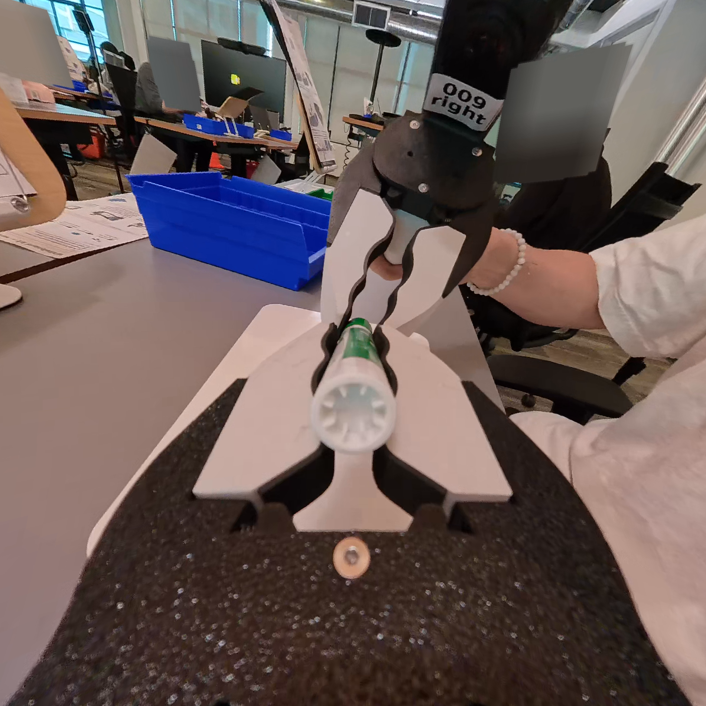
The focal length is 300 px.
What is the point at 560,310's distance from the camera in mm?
328

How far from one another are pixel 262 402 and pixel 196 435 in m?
0.018

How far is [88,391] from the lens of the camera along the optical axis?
0.811 ft

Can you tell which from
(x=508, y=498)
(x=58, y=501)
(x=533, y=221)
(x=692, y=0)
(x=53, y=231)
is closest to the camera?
(x=508, y=498)

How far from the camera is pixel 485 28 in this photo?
0.118 meters

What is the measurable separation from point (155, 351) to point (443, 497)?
0.324 meters

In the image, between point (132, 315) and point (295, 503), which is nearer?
point (295, 503)

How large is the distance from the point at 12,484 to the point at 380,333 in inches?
9.62

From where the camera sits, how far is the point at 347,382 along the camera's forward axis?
0.062 m

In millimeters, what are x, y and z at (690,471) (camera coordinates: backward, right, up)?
(-232, 264, -93)

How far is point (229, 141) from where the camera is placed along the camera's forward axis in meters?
2.774

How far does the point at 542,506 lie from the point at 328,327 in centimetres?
8.7

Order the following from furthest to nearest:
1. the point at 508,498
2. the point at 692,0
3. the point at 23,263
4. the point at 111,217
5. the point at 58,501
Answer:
the point at 692,0
the point at 111,217
the point at 23,263
the point at 58,501
the point at 508,498

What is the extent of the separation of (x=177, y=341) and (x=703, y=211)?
3.985 meters

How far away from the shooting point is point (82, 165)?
151.46 inches

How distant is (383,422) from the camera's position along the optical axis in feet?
0.210

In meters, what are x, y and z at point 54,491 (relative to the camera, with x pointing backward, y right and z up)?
(-0.184, -0.183, -0.085)

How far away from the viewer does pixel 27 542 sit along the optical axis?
0.163m

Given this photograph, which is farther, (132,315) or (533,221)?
(533,221)

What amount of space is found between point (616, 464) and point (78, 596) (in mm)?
390

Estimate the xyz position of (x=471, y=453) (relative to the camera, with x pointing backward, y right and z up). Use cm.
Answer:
(-7.1, 2.8, -2.4)

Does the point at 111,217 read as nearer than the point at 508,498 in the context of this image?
No

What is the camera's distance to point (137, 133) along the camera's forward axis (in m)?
3.060
